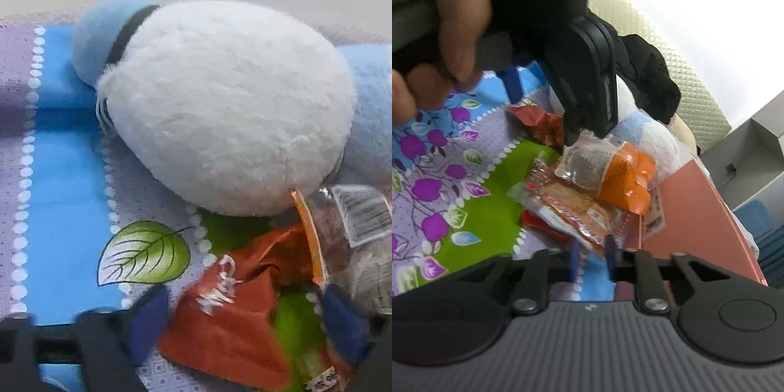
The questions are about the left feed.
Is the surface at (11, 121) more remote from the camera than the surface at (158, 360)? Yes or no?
Yes.

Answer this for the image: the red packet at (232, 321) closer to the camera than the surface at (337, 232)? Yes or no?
Yes.

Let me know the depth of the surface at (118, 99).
19.4 cm.

